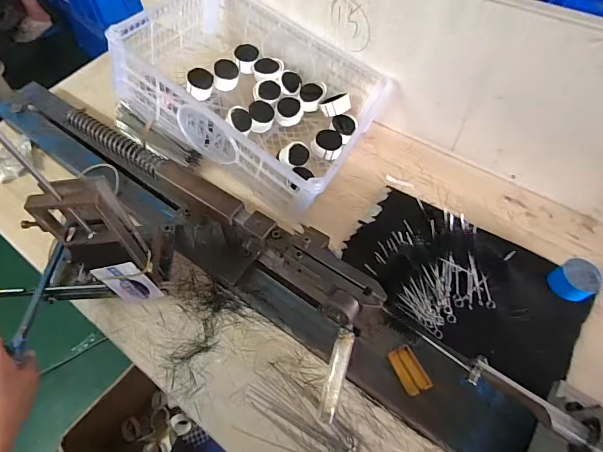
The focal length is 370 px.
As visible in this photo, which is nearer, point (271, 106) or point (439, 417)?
point (439, 417)

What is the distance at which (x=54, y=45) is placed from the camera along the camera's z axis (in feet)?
6.756

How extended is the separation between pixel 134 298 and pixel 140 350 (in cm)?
9.0

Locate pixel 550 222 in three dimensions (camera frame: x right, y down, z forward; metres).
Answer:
(0.391, -0.005, 0.640)

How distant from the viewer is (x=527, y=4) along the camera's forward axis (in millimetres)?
480

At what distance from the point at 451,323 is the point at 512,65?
357 millimetres

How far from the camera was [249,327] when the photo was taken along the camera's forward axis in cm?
53.2

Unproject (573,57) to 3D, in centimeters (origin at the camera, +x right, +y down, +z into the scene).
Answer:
(32.9, -20.6, 49.4)

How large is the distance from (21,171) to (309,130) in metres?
0.557

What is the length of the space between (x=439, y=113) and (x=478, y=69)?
108 mm

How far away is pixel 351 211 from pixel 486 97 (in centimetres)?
25.7

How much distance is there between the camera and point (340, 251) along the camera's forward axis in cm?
59.1

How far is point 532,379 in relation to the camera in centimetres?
49.8

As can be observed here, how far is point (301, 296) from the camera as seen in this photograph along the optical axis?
51.3 centimetres

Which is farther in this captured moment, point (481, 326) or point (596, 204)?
point (596, 204)

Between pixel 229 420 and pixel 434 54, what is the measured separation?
59.0 centimetres

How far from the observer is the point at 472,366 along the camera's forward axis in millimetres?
372

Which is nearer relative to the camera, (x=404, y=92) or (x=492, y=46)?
(x=492, y=46)

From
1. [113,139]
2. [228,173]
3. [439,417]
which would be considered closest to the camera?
[439,417]

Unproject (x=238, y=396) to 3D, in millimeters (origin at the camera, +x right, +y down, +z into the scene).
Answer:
(-84, 224, 484)

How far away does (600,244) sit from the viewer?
612 millimetres

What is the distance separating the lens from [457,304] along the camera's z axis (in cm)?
54.7

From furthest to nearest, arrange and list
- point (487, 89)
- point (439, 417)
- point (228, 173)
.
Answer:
point (228, 173) → point (487, 89) → point (439, 417)
